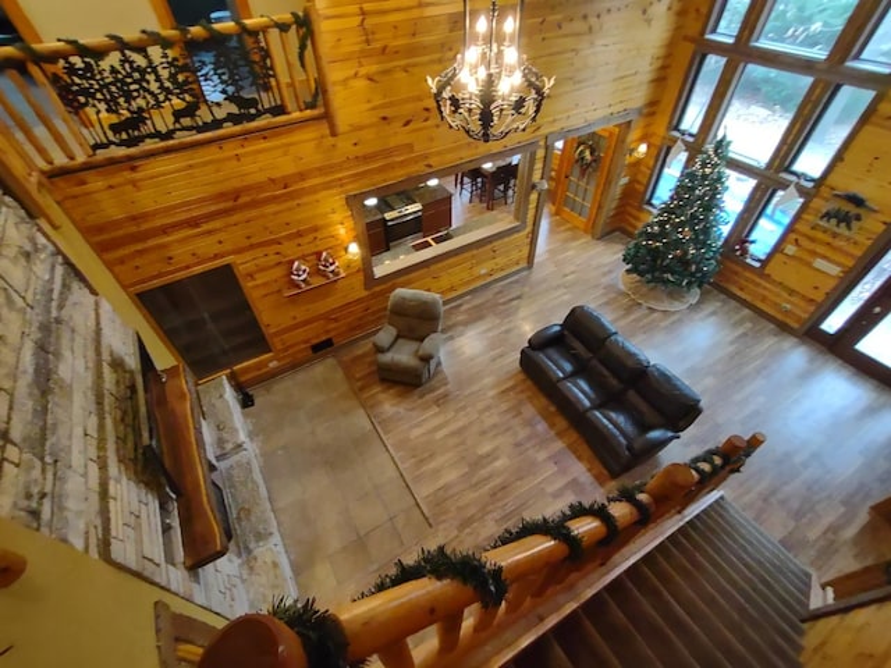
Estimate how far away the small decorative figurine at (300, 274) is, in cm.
459.0
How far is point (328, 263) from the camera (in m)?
4.738
